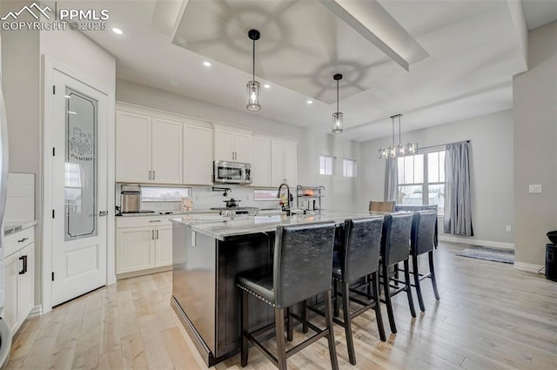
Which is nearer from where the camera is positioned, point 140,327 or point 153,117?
point 140,327

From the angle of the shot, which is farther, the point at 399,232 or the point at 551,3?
the point at 551,3

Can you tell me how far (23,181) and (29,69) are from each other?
1097mm

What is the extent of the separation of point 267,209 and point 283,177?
82 cm

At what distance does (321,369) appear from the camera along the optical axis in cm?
159

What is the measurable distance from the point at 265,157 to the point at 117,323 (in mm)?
3759

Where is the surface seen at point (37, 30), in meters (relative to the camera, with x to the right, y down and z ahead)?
(-2.38, -1.52, 2.36)

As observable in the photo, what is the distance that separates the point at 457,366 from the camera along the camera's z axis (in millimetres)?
1601

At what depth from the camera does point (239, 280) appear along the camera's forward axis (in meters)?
1.65

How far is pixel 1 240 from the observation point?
1.21 metres

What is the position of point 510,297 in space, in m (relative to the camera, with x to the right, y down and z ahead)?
(2.58, 1.25, 2.66)

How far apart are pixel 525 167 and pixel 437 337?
3.28m

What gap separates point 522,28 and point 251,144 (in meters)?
4.29

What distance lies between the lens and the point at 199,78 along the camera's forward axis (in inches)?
145

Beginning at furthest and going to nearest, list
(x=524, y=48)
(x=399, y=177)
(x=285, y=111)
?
(x=399, y=177), (x=285, y=111), (x=524, y=48)

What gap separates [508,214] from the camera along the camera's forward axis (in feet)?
17.0

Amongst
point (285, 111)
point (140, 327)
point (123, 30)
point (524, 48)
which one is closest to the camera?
point (140, 327)

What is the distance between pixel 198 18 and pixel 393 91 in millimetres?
3458

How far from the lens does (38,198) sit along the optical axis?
2352 mm

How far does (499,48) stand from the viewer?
2.94 m

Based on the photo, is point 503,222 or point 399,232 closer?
point 399,232

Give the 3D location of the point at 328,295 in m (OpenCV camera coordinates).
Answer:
(0.34, 0.75, 1.62)

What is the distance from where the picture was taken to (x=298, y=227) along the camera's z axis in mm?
1394
